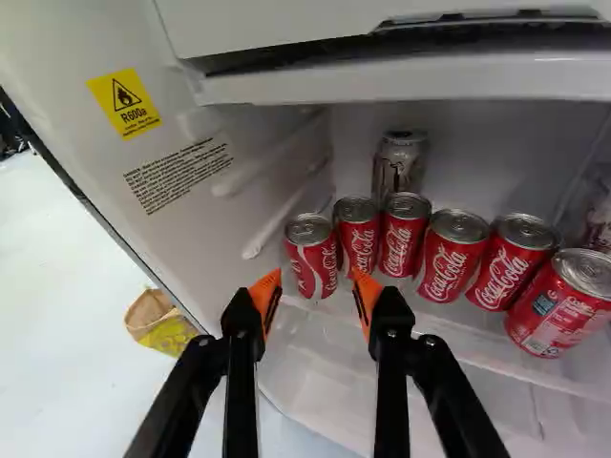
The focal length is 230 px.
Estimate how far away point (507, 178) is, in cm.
34.4
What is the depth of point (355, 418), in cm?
49.6
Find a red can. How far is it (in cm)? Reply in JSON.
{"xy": [311, 256], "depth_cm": 24.2}
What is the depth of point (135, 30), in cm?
12.7
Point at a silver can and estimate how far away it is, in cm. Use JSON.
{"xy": [399, 164], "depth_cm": 28.6}
